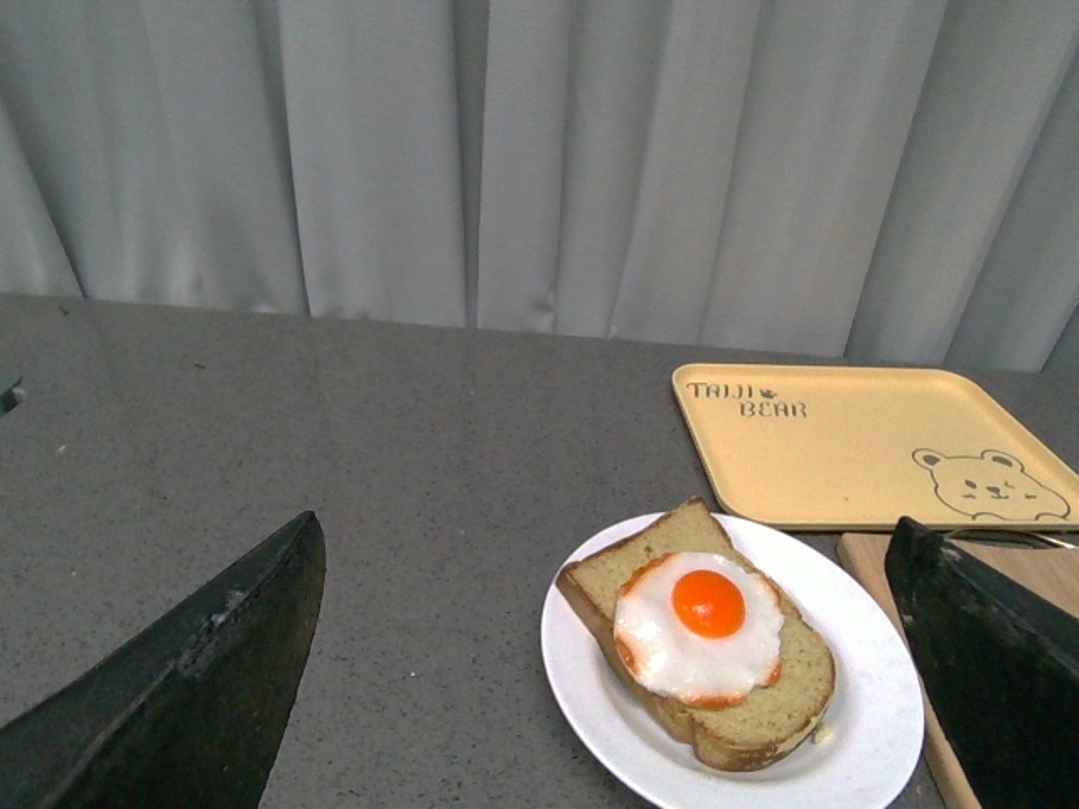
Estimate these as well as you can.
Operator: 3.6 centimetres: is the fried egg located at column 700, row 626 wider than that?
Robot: Yes
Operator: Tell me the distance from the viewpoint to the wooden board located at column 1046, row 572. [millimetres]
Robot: ~460 millimetres
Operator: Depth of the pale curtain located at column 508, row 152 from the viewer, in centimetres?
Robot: ~61.9 centimetres
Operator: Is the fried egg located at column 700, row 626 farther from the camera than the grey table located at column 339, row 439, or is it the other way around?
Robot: The grey table
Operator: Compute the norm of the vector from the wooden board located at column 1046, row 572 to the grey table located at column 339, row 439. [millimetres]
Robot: ~532 millimetres
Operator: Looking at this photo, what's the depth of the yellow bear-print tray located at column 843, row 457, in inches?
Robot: ~22.8 inches
